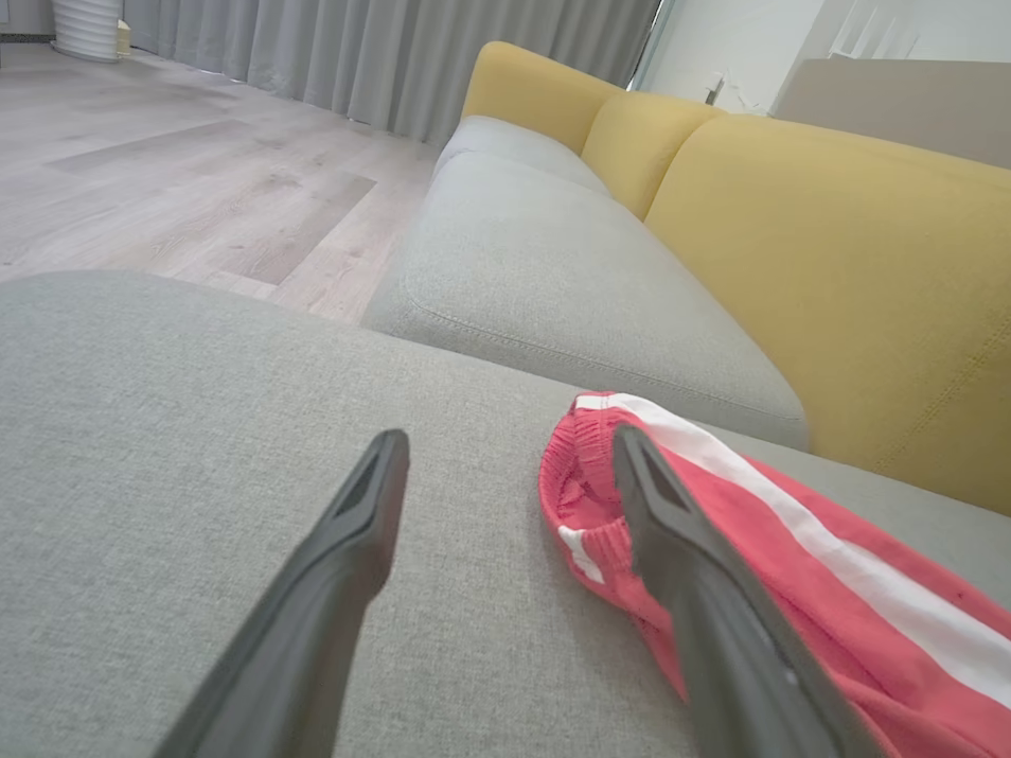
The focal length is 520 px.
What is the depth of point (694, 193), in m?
1.248
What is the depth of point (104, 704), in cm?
14.4
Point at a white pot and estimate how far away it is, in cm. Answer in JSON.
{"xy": [94, 38], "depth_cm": 236.6}
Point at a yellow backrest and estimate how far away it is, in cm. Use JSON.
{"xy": [952, 293], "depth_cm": 56.2}
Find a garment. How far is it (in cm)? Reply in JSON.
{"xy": [956, 685], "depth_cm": 21.0}
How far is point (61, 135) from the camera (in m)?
1.487
